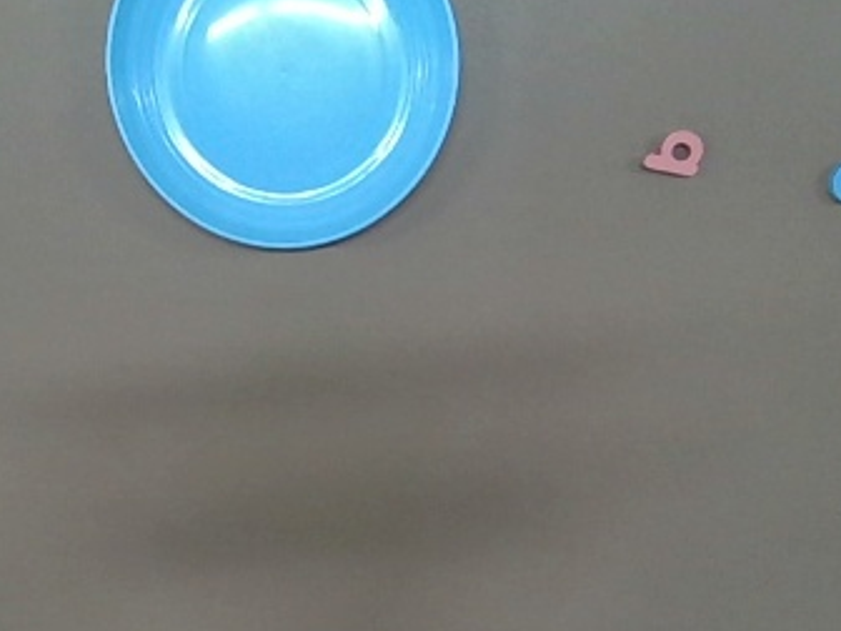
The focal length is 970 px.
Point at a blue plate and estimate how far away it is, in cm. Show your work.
Location: (286, 63)
Endpoints: (106, 62), (461, 62)
Apparent span = 461 - 106 = 355 px
Actual span ≈ 19.9 cm
Distance from the camera = focal length × actual span / apparent span = 970 × 19.9 / 355 = 54.4 cm
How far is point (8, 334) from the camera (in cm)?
61.1
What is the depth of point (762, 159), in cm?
57.5
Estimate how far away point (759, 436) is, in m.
0.627
